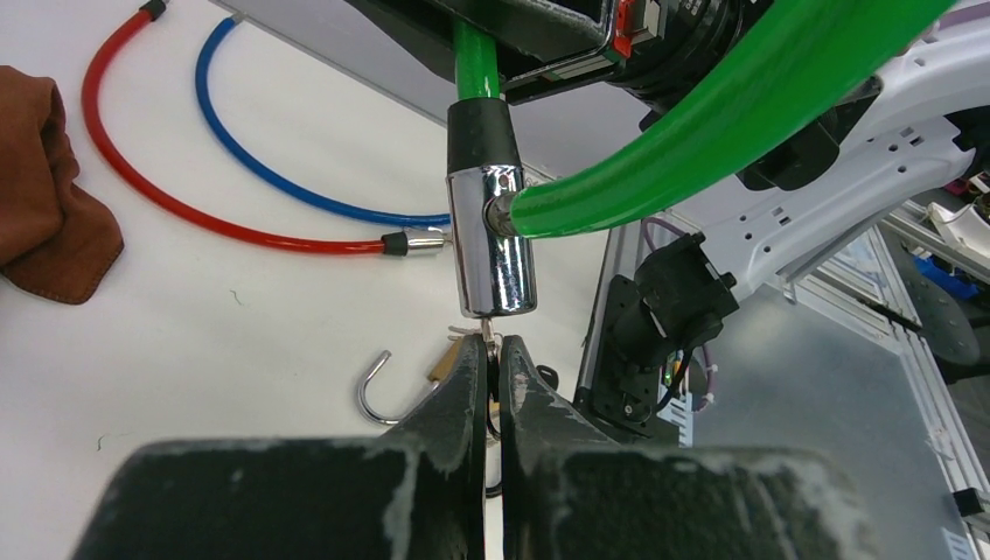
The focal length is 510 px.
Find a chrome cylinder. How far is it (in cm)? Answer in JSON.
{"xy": [496, 274], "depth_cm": 12.3}
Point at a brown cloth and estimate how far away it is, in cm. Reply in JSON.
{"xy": [60, 232], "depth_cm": 37.8}
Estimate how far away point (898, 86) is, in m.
0.265
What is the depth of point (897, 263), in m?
1.034
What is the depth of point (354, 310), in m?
0.450
